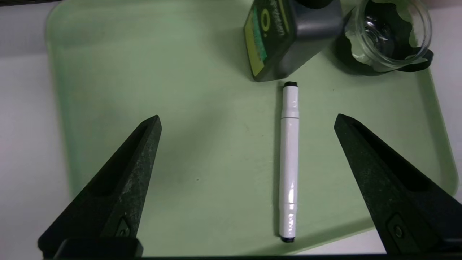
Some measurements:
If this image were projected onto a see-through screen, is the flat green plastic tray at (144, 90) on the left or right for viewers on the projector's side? left
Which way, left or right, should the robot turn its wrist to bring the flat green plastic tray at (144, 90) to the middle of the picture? left
